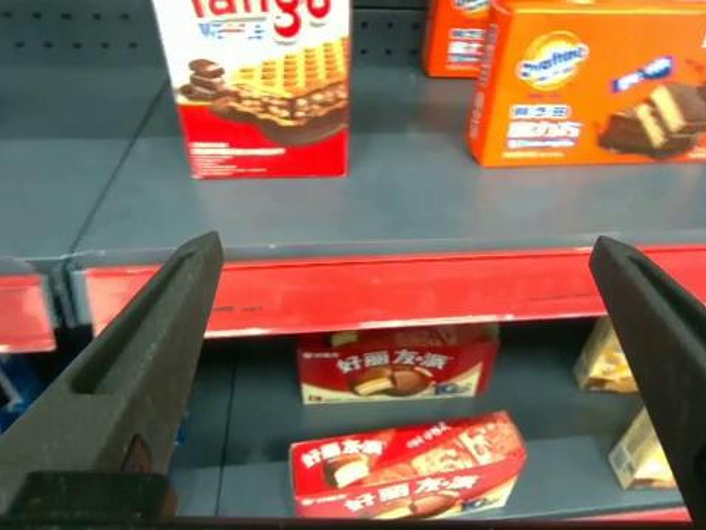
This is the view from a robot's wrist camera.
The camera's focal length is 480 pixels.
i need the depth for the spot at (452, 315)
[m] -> 0.271 meters
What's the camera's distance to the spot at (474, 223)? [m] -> 0.270 meters
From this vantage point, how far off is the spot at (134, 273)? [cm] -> 24.7 centimeters
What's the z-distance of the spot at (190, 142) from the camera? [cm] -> 29.1 centimeters
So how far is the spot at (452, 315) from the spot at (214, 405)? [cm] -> 47.9 centimeters
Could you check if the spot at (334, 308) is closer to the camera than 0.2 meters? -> Nope
